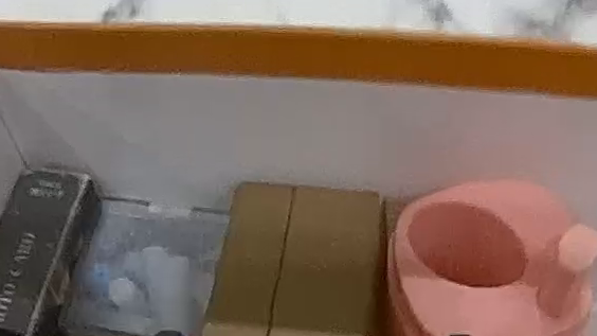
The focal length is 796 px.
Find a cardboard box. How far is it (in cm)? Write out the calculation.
Position in the image: (291, 276)
Endpoints: (209, 293), (380, 306)
Size in pixels = sqrt((380 - 209)^2 + (306 - 293)^2) = 171 px
Physical size: about 4.6 cm
Distance from the camera = focal length * physical size / size in pixels = 796 * 4.6 / 171 = 21.4 cm
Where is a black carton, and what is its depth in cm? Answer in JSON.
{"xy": [25, 270], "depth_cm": 21.4}
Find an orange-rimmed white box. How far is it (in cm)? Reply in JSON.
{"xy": [435, 67], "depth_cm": 19.4}
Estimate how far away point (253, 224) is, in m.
0.223
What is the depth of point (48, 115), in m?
0.221
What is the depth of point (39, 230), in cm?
22.3
